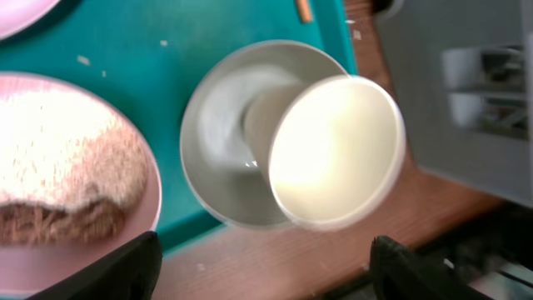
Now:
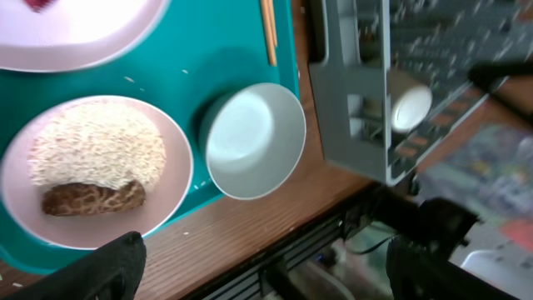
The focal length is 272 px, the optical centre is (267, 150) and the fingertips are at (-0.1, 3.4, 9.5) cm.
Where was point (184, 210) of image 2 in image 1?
[187, 237]
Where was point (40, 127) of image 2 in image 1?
out of view
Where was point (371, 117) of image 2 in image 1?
[499, 90]
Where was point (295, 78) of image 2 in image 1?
[345, 38]
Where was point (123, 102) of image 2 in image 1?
[73, 90]
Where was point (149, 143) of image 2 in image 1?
[119, 147]
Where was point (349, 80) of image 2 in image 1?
[444, 24]
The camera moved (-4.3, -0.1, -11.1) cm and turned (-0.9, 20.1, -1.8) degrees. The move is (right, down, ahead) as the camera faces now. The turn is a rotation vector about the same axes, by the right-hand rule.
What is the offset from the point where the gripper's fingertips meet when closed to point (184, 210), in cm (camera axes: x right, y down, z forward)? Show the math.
Same point in image 1: (187, 237)
Lens distortion: small
With the camera's turn undone = (187, 237) rotated by (0.9, -20.1, 1.8) degrees = (63, 244)
Parallax in x = 63 - 184 = -121 px
Pixels from centre = 63 - 267 = -204 px
Depth = (focal length * move right - pixels from centre * move ahead) / parallax = (272 * (-4.3) - (-204) * (-11.1)) / (-121) = (-1169.6 - 2264.4) / (-121) = -3434 / (-121) = 28.4 cm
Right of the camera = (x - centre x) * depth / focal length = (184 - 267) * 28.4 / 272 = -8.7 cm
Down from the camera = (y - centre y) * depth / focal length = (210 - 150) * 28.4 / 272 = 6.3 cm
Offset = (right, down, depth) - fingertips = (-8.7, 6.3, 28.4) - (-0.1, 3.4, 9.5) = (-8.6, 2.9, 18.9) cm
Is that point where the fingertips would close? no
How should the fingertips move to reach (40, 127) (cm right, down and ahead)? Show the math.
Same point in image 1: out of view, so can't triangulate
Estimated depth: about 18.4 cm
Right of the camera: about -15.6 cm
Down from the camera: about -1.6 cm
Offset = (right, down, depth) - fingertips = (-15.6, -1.6, 18.4) - (-0.1, 3.4, 9.5) = (-15.5, -5.0, 8.9) cm
Is that point where the fingertips would close? no
